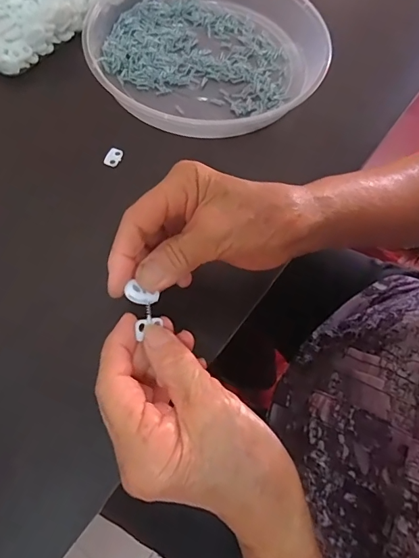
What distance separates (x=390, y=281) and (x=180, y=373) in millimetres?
355

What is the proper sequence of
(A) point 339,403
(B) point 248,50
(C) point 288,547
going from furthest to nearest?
(B) point 248,50
(A) point 339,403
(C) point 288,547

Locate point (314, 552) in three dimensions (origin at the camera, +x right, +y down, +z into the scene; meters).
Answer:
(0.049, 0.128, 0.234)

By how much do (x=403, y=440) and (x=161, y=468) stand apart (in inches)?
7.26

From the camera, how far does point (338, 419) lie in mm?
350

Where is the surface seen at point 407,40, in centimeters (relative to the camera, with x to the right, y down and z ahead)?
(23.2, -28.3, 49.1)

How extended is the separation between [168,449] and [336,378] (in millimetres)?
211

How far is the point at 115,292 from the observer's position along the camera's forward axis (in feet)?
0.837

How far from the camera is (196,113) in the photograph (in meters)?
0.395

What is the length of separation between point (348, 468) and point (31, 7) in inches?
19.19

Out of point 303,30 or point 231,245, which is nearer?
point 231,245

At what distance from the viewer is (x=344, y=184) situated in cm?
27.5

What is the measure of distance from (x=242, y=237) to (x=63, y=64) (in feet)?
1.009

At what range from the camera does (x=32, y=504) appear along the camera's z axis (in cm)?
27.8

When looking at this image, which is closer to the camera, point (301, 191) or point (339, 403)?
point (301, 191)

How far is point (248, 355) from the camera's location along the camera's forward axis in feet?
2.674

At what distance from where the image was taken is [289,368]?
471 millimetres

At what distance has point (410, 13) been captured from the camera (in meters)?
0.518

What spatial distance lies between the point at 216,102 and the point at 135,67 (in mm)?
91

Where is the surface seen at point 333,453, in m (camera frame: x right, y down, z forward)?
(0.089, 0.123, 0.348)

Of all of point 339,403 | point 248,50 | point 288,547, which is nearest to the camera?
point 288,547

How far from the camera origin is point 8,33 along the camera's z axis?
1.249 feet
